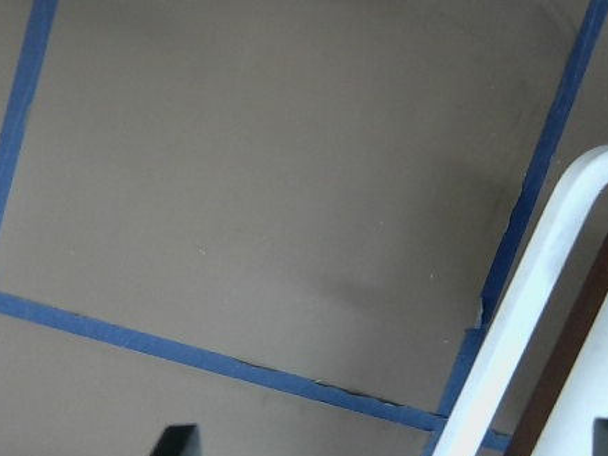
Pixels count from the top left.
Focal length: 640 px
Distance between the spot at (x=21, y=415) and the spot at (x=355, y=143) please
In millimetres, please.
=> Approximately 212 mm.
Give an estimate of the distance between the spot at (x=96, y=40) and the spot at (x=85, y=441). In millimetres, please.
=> They're about 196 mm apart.
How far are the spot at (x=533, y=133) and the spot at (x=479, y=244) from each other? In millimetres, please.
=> ~60 mm
